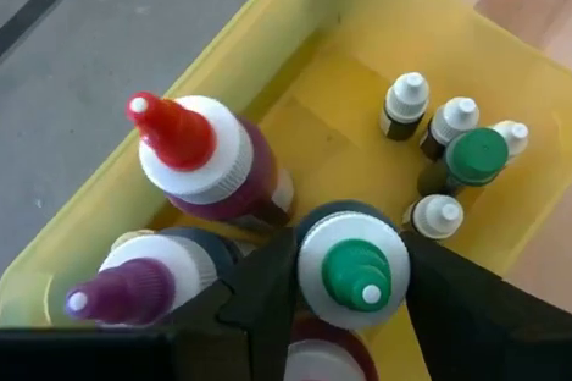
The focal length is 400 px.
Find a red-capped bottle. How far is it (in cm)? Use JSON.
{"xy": [206, 155], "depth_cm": 9.9}
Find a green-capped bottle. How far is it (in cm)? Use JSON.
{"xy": [355, 266], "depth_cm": 8.5}
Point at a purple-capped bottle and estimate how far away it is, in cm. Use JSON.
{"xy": [133, 296], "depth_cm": 8.4}
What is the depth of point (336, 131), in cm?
20.1
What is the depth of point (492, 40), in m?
0.140
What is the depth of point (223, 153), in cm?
10.3
